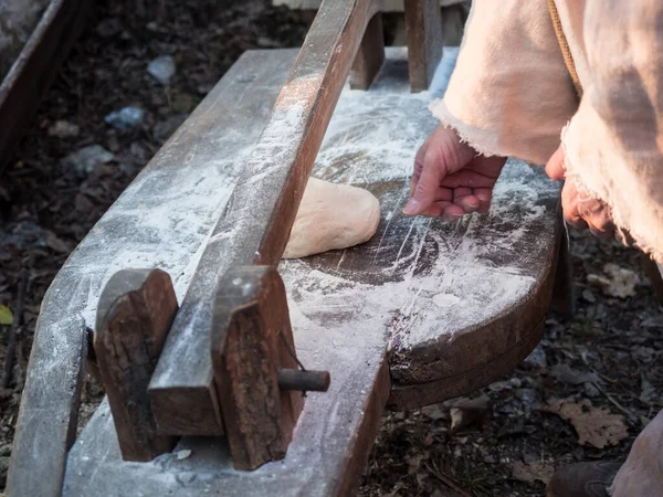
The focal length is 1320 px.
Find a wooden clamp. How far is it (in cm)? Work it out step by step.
Position in the image: (233, 357)
Opposite edges: (96, 330), (326, 390)
Size in the image = sqrt((326 - 96)^2 + (390 - 330)^2) = 238 px
Physical size: about 21.1 cm
Depth = focal length * physical size / size in the image = 1320 * 21.1 / 238 = 117.0 cm
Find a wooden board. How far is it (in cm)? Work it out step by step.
Position in the image: (322, 283)
Opposite edges: (74, 446), (543, 172)
Size in the image = sqrt((543 - 74)^2 + (446 - 172)^2) = 543 px
Physical size: about 59.3 cm
Depth = focal length * physical size / size in the image = 1320 * 59.3 / 543 = 144.2 cm
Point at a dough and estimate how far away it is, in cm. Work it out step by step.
Position in the image: (332, 219)
Opposite edges: (285, 247), (377, 199)
Size in the image = sqrt((377 - 285)^2 + (247 - 199)^2) = 104 px
Physical size: about 11.5 cm
Depth = focal length * physical size / size in the image = 1320 * 11.5 / 104 = 146.0 cm
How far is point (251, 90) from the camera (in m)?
1.94
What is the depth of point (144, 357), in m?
1.18
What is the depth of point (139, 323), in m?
1.17
